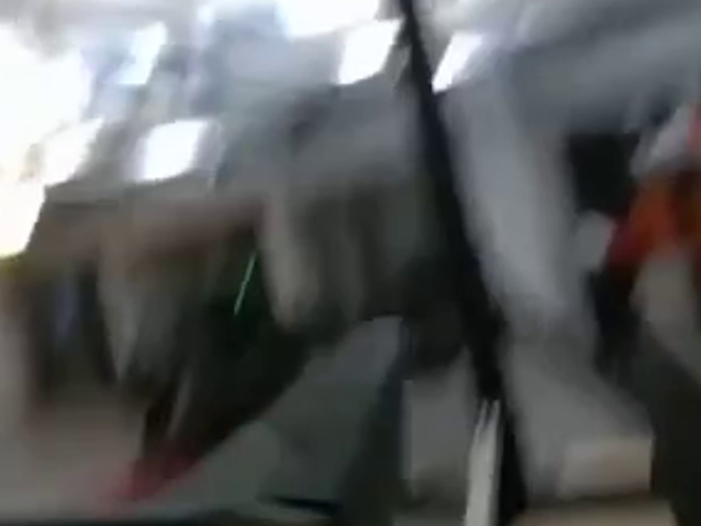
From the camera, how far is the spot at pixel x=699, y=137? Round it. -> 242 centimetres
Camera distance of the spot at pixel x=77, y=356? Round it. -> 327 centimetres
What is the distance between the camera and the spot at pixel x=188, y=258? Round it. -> 333 centimetres
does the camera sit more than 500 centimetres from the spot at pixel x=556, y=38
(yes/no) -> no
